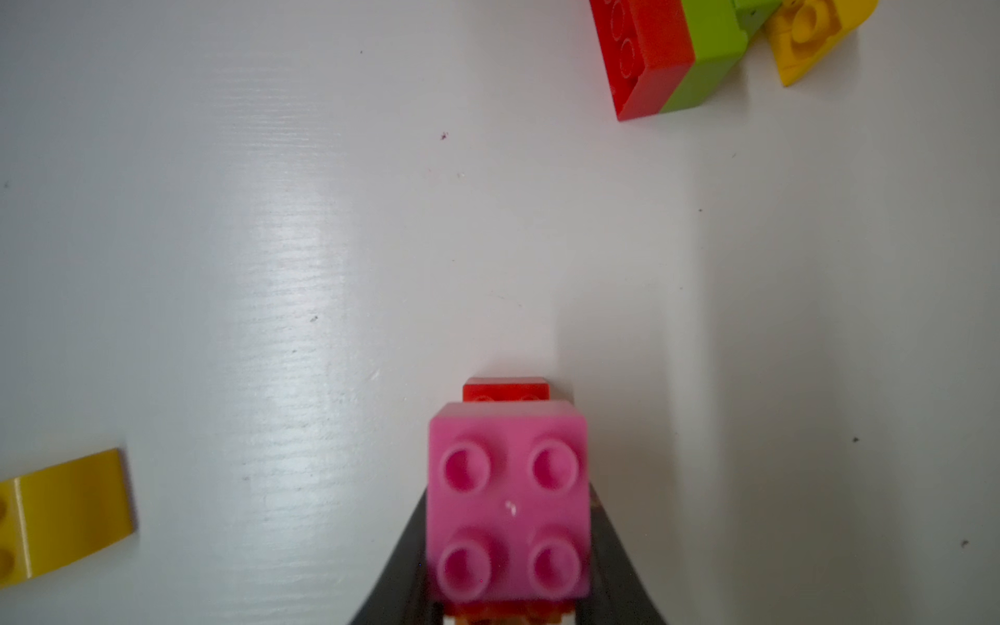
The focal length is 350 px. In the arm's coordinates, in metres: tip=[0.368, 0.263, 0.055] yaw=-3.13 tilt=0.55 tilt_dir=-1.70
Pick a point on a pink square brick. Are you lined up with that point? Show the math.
Pink square brick: at (509, 541)
Spot straight below the gripper: (505, 508)
Error right in the image ≈ -0.002 m
Error up in the image ≈ 0.006 m (measured in the arm's xy plane; from this camera angle, the point appears below the landing spot)
Image right, in the arm's axes = (cos(yaw), sin(yaw)) = (cos(-3.13), sin(-3.13)) = (-1.000, -0.012)
Image up, in the arm's axes = (-sin(yaw), cos(yaw)) = (0.012, -1.000)
Move = error right × image right + error up × image up = -0.002 × (-1.000, -0.012) + 0.006 × (0.012, -1.000) = (0.002, -0.006) m
New position = tip + move = (0.368, 0.263) + (0.002, -0.006) = (0.370, 0.257) m
Length of the move = √(0.002² + (-0.006)²) = 0.006 m
Lined up (within 0.02 m)? 0.006 < 0.02, so yes
